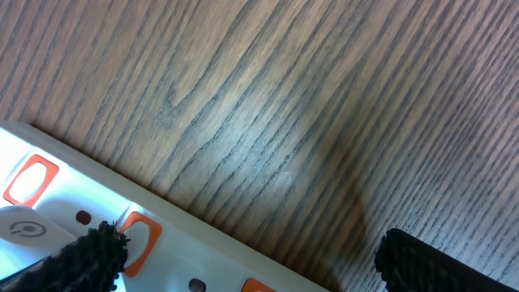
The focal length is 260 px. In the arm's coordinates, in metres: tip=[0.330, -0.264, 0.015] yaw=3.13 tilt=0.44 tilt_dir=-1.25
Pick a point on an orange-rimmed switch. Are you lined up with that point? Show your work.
Orange-rimmed switch: at (26, 189)
Where the gripper would land: (265, 220)
Error right in the image ≈ -0.102 m
Error up in the image ≈ 0.015 m
Image right, in the arm's axes = (cos(yaw), sin(yaw)) = (cos(3.13), sin(3.13)) = (-1.000, 0.012)
Image up, in the arm's axes = (-sin(yaw), cos(yaw)) = (-0.012, -1.000)
Move = error right × image right + error up × image up = -0.102 × (-1.000, 0.012) + 0.015 × (-0.012, -1.000) = (0.102, -0.016) m
Target = tip + move = (0.330, -0.264) + (0.102, -0.016) = (0.432, -0.280) m
Distance to move = √(0.102² + (-0.016)²) = 0.103 m
Lined up (within 0.02 m)? 0.103 ≥ 0.02, so no
